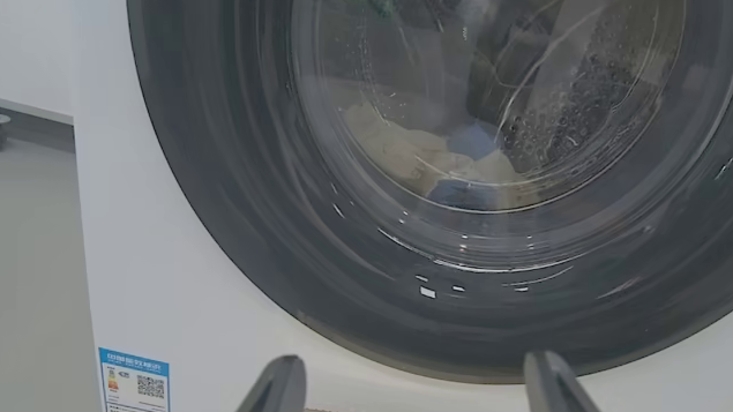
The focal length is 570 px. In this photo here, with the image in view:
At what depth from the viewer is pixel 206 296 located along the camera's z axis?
407 mm

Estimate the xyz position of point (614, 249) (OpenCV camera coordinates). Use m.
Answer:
(0.165, 0.029, 0.367)

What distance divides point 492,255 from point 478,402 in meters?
0.156

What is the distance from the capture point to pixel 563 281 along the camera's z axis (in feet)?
1.240

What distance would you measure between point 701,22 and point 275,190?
10.51 inches

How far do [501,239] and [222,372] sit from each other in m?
0.238

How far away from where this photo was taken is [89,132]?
35.2 centimetres

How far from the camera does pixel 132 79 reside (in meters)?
0.342

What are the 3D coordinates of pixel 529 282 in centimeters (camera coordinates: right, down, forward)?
(11.2, 5.3, 38.3)

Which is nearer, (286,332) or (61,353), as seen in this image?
(286,332)

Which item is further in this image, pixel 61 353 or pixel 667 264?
pixel 61 353

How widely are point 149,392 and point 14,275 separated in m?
0.355

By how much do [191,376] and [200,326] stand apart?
53 mm

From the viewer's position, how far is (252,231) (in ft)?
1.148

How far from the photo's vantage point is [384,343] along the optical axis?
1.261ft

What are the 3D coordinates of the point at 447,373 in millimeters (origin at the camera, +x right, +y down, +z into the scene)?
(59, 122, 401)

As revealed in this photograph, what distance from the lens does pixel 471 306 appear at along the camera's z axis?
1.259ft

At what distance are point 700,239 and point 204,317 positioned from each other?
13.33 inches

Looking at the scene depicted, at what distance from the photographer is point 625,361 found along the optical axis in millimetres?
387

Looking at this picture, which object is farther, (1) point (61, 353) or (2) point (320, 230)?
(1) point (61, 353)

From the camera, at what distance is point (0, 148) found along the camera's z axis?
0.943 m
